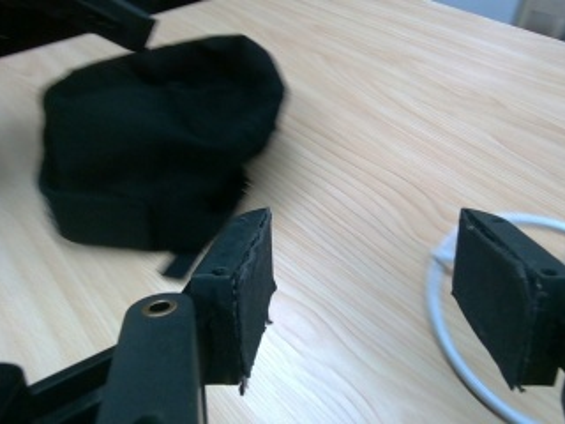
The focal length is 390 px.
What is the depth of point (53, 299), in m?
0.210
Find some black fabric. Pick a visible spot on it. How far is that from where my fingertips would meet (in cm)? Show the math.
Where the fingertips would meet: pixel (361, 234), depth ≈ 11.2 cm
Black fabric: pixel (168, 189), depth ≈ 21.9 cm
Ahead = object depth − fingertip depth = 21.9 − 11.2 = 10.7 cm
Right of the fingertips ≈ -10.2 cm
Down from the fingertips ≈ -1.9 cm
Distance = √(ahead² + right² + down²) = √(10.7² + (-10.2)² + (-1.9)²) = 14.9 cm
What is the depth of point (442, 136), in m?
0.316
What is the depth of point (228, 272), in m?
0.071
